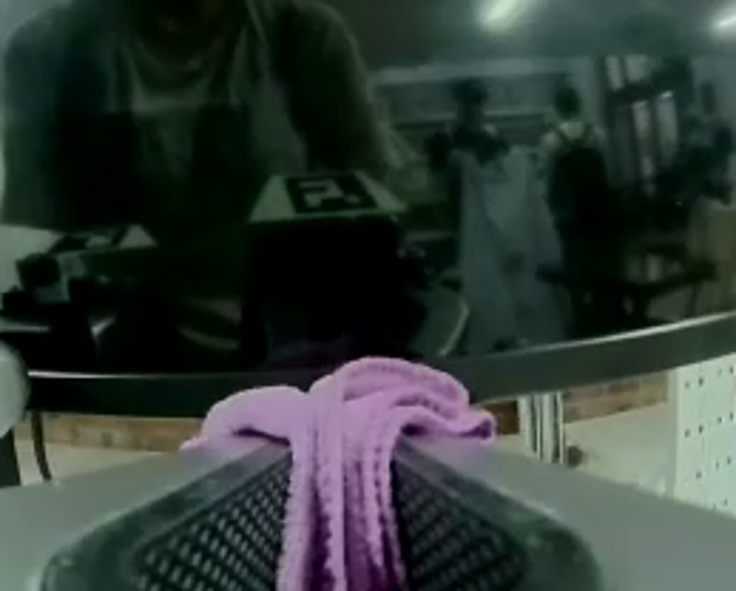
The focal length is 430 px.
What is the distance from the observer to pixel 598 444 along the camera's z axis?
0.967 meters

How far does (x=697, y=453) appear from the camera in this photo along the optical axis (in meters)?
0.487

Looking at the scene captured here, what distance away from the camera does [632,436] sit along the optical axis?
94.7 centimetres

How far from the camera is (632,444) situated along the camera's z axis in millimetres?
905
